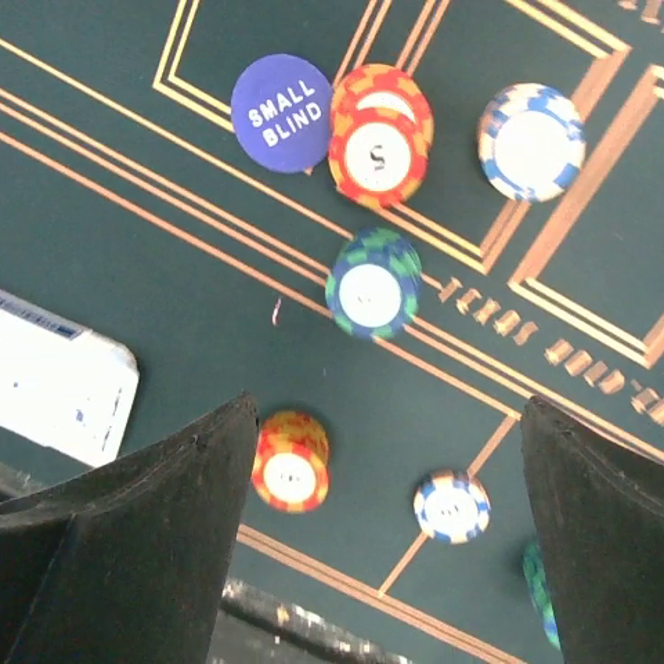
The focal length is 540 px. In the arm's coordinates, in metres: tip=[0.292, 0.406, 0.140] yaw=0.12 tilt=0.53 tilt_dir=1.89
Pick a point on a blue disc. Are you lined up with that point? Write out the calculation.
Blue disc: at (282, 93)
Where the gripper would land: (413, 308)
Offset right in the picture ≈ -0.059 m
Offset up in the picture ≈ 0.089 m
Picture right, in the arm's axes = (cos(yaw), sin(yaw)) = (cos(0.12), sin(0.12)) = (0.993, 0.120)
Picture up, in the arm's axes = (-sin(yaw), cos(yaw)) = (-0.120, 0.993)
Move = offset right × picture right + offset up × picture up = -0.059 × (0.993, 0.120) + 0.089 × (-0.120, 0.993) = (-0.069, 0.081) m
Goal = tip + move = (0.292, 0.406) + (-0.069, 0.081) = (0.223, 0.487) m
Distance to move = √((-0.069)² + 0.081²) = 0.106 m
Lined up (within 0.02 m)? 0.106 ≥ 0.02, so no
